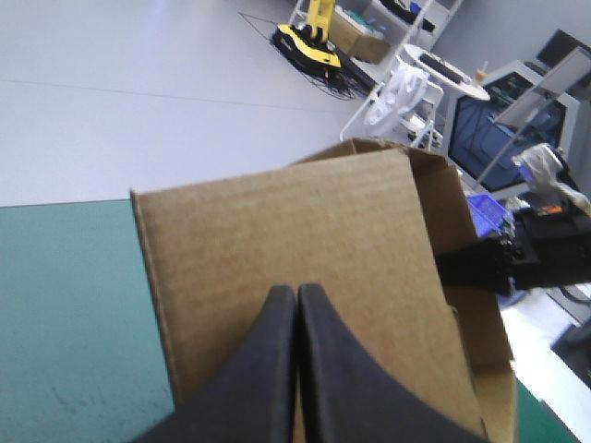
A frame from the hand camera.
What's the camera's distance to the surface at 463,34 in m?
3.24 m
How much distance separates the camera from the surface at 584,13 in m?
2.69 m
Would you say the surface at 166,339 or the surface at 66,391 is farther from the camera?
The surface at 66,391
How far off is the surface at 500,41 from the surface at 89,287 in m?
3.19 m
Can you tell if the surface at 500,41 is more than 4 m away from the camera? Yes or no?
No
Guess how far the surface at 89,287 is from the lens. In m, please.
0.56 m
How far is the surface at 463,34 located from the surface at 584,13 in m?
0.75 m
